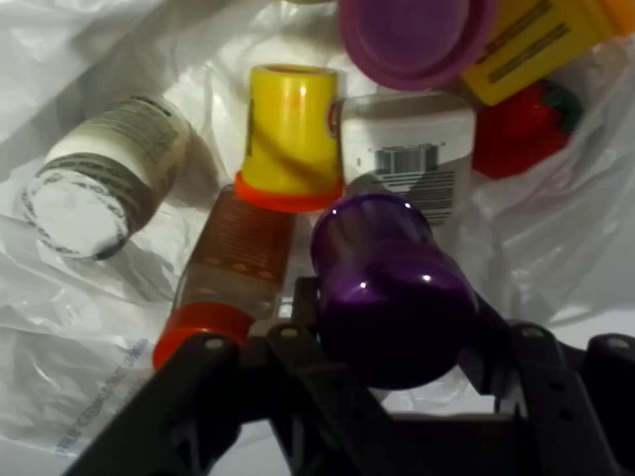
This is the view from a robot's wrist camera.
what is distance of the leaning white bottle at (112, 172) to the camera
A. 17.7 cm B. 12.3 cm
A.
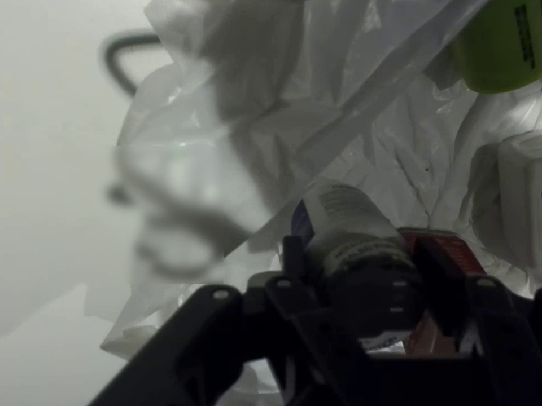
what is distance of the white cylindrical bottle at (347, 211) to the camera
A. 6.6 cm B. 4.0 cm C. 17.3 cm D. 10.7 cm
C.
